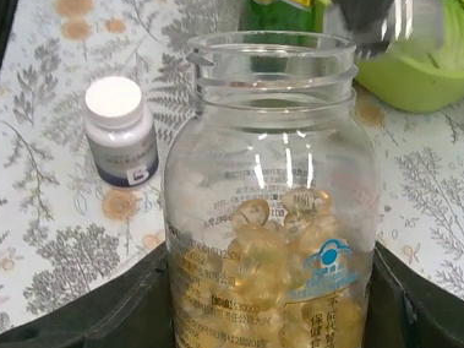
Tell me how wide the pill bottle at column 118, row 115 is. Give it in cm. Around 4.7 centimeters.
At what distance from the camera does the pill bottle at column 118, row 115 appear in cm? Around 32.7 centimeters.
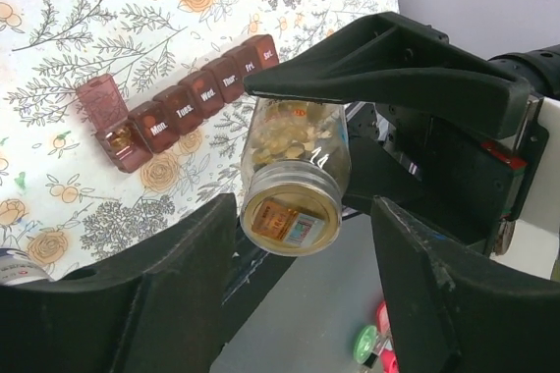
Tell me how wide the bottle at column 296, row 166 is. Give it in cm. Around 4.7 centimeters.
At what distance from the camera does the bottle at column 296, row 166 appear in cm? Around 14.8 centimeters.
